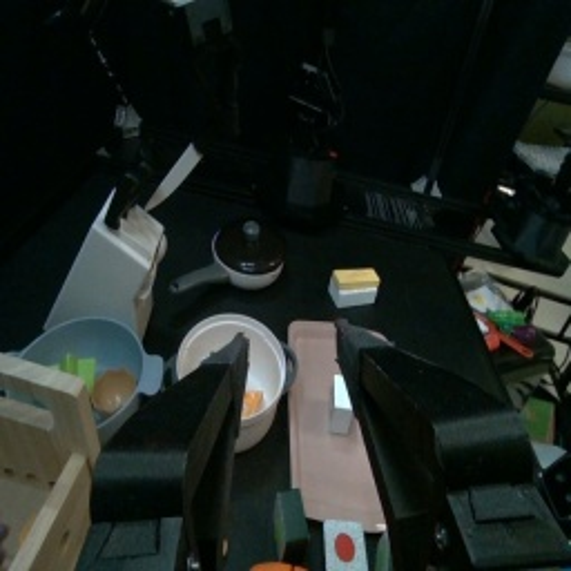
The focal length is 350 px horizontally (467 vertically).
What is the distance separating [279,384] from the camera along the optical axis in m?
0.40

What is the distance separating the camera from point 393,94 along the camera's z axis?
830mm

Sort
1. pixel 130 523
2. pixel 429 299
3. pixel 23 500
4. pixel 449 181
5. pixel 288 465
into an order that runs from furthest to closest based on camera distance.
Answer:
1. pixel 449 181
2. pixel 429 299
3. pixel 288 465
4. pixel 23 500
5. pixel 130 523

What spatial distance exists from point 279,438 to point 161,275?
28.9cm

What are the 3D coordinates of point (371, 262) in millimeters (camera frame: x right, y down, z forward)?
(167, -39, 690)

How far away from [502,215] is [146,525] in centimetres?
85.5

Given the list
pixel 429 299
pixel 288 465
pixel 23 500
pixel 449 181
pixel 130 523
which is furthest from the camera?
pixel 449 181

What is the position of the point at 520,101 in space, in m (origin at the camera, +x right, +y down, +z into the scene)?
(0.493, -0.295, 0.728)

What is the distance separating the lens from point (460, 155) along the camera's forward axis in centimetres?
80.1

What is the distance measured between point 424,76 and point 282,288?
53.7 cm

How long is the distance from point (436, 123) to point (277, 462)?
736 millimetres

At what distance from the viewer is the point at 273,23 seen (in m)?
0.81

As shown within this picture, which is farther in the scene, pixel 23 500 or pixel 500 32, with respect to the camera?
pixel 500 32

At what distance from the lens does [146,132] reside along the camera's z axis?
37.61 inches

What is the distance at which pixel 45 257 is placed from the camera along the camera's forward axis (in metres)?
0.56

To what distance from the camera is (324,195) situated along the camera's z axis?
2.517 feet

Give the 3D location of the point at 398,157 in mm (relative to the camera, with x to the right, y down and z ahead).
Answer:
(285, -252, 892)

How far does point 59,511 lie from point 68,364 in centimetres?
16.0

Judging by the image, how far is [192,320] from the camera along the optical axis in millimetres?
513

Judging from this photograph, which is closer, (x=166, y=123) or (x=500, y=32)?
(x=500, y=32)

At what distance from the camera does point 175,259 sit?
60.0 centimetres

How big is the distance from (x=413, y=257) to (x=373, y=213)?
0.14m
